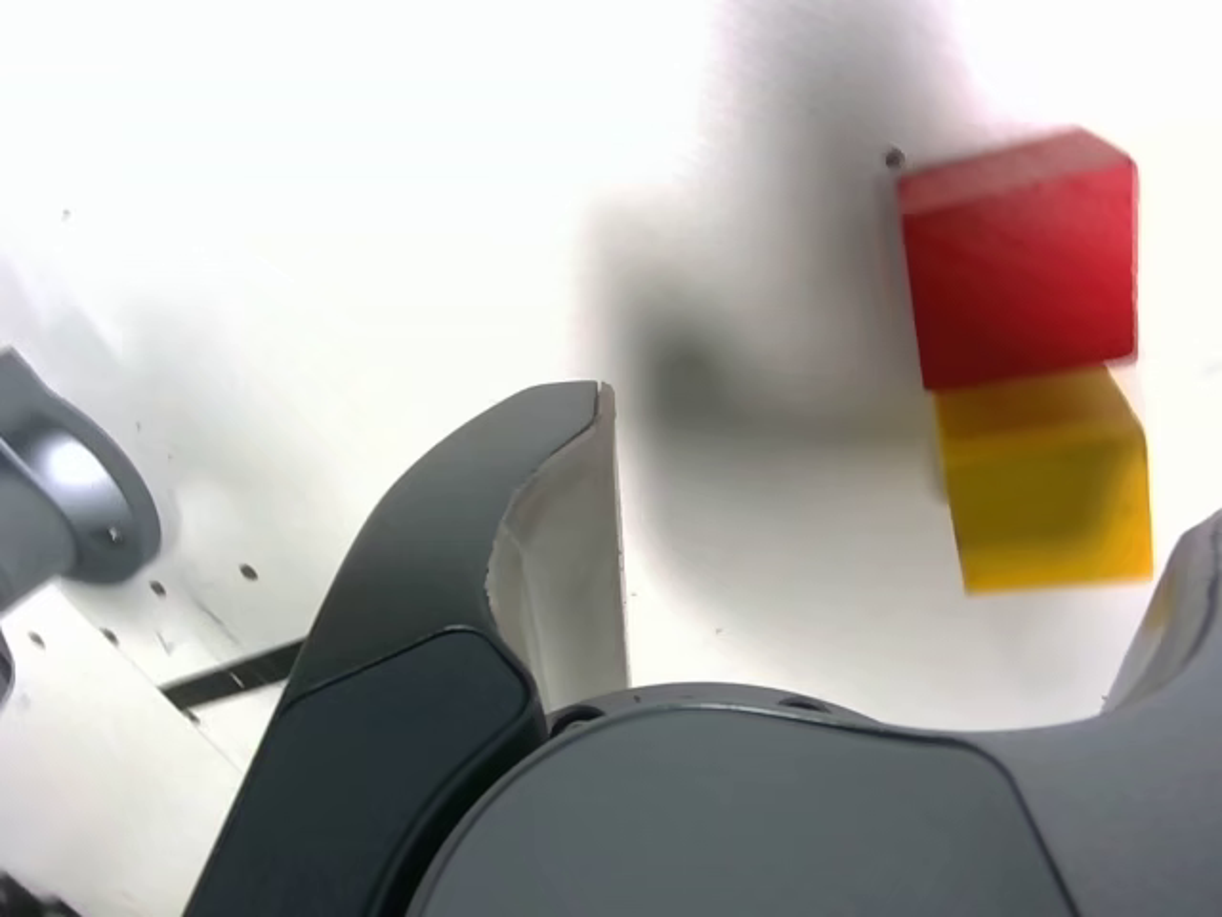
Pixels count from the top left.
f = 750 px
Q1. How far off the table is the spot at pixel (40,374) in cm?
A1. 0.0 centimetres.

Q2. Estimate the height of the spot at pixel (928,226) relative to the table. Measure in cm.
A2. 4.1 centimetres.

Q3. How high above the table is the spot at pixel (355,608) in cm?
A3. 15.3 centimetres.

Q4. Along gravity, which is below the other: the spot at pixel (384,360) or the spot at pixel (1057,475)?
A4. The spot at pixel (384,360).

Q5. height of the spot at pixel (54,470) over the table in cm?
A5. 2.0 centimetres.

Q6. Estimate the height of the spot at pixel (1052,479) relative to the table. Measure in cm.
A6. 4.1 centimetres.

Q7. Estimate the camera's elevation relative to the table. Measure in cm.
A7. 20.1 centimetres.

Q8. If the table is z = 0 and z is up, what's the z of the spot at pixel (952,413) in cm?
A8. 2.9 centimetres.

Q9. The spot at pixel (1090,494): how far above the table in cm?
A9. 4.1 centimetres.

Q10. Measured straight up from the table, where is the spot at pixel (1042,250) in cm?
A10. 4.2 centimetres.

